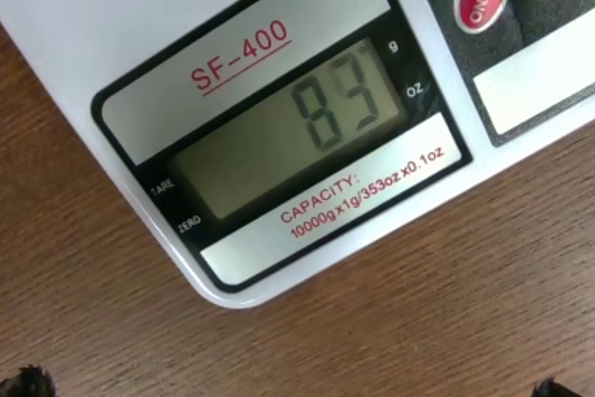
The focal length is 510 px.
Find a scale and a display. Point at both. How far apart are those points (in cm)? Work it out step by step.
Scale: pixel (296, 87), depth ~ 10.9 cm
Display: pixel (338, 104), depth ~ 11.1 cm
Offset across the image ~ 1.0 cm
Depth offset = 11.1 - 10.9 = 0.2 cm
Distance = sqrt(offset across the image**2 + depth offset**2) = sqrt(1.0**2 + 0.2**2) = 1.0 cm
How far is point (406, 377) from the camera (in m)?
0.147
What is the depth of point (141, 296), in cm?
14.2
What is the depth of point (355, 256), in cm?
13.8
